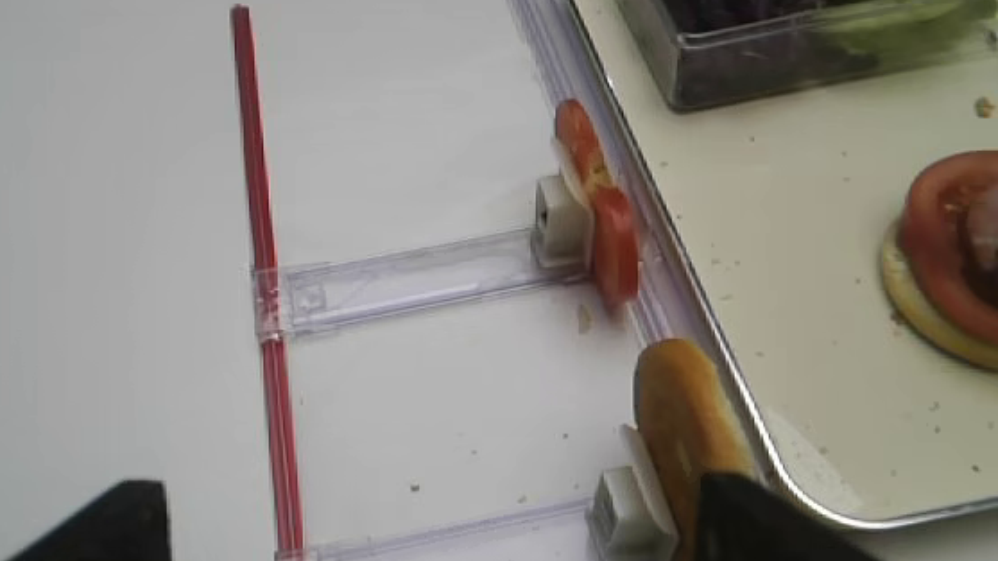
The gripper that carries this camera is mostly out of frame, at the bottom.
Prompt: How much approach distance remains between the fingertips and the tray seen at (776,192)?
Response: 31.0 cm.

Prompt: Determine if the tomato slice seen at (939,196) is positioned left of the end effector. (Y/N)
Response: N.

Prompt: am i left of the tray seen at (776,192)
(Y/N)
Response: Y.

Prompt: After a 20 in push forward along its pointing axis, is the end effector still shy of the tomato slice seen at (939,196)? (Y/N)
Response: N.

